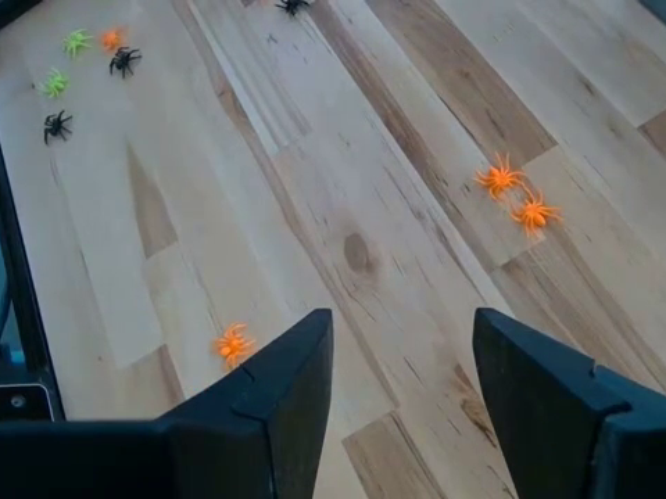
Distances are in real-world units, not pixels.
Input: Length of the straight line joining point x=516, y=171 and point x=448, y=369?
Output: 14 centimeters
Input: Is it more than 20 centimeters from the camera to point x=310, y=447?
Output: no
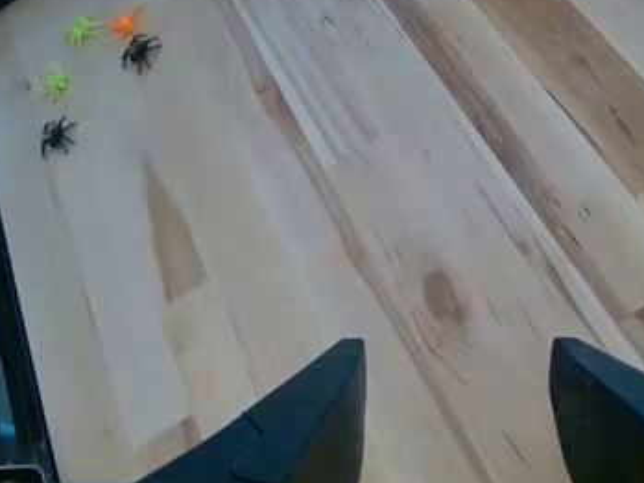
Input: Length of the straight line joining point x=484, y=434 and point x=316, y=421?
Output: 23 centimeters
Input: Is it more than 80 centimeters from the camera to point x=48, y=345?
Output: no
